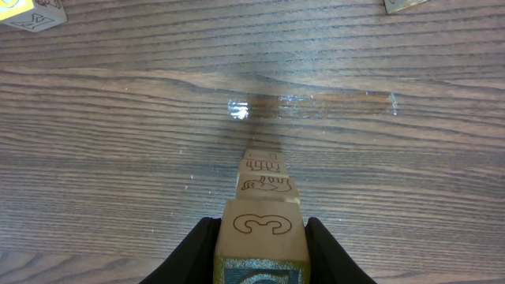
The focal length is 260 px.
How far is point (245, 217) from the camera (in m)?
0.090
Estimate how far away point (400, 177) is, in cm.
20.8
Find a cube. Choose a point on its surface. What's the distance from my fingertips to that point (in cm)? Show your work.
Where the fingertips would meet: pixel (250, 233), depth ≈ 9.5 cm
Cube: pixel (262, 251), depth ≈ 7.7 cm
Ahead = object depth - fingertip depth = 7.7 - 9.5 = -1.8 cm
Right of the fingertips ≈ 0.4 cm
Down from the fingertips ≈ -0.1 cm
Straight-line distance = sqrt(ahead^2 + right^2 + down^2) = sqrt((-1.8)^2 + 0.4^2 + (-0.1)^2) = 1.8 cm
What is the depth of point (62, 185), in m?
0.218
